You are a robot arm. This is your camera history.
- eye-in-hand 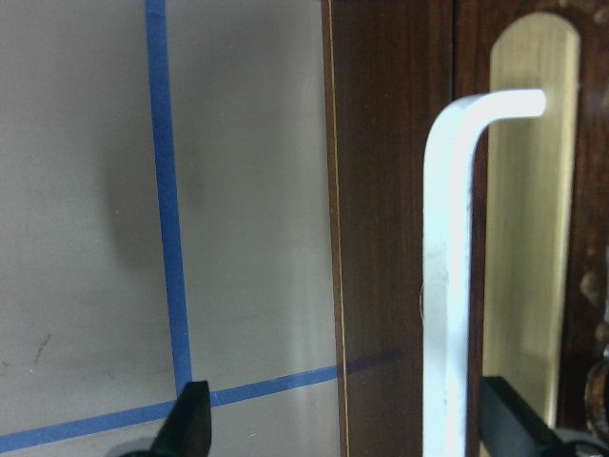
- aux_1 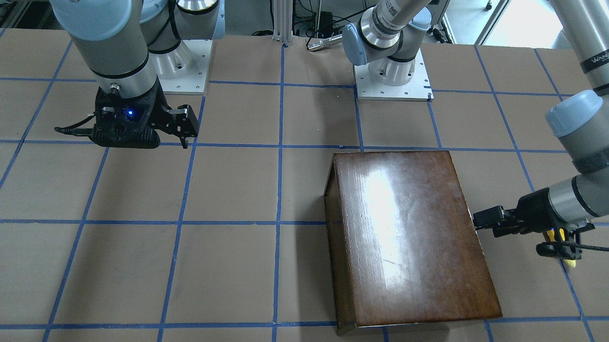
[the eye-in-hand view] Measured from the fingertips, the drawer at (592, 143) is 0.11 m away.
